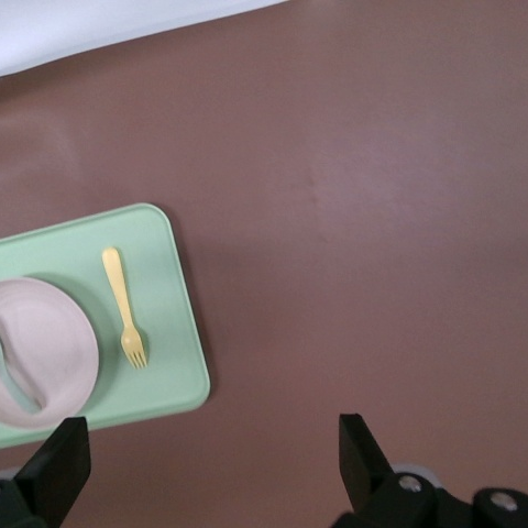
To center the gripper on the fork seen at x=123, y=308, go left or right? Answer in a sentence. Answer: Relative to my fingers, the fork seen at x=123, y=308 is on my left.
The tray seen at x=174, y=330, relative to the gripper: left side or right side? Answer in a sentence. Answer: For alignment with the tray seen at x=174, y=330, the direction of travel is left.
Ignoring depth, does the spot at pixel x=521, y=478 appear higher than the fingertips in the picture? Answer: No.
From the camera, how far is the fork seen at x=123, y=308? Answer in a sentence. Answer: The camera sees the fork seen at x=123, y=308 at a depth of 53.9 cm.
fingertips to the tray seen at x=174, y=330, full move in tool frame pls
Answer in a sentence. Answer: In the gripper's own frame, the offset from the fingertips to the tray seen at x=174, y=330 is 7.2 cm left, 6.6 cm down and 37.2 cm forward.
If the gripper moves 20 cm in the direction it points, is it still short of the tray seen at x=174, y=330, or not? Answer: yes
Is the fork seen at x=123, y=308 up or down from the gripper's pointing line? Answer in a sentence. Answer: In the gripper's frame, pointing straight at the fork seen at x=123, y=308 requires the gripper to move down.
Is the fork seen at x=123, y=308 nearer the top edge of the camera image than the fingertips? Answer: Yes.
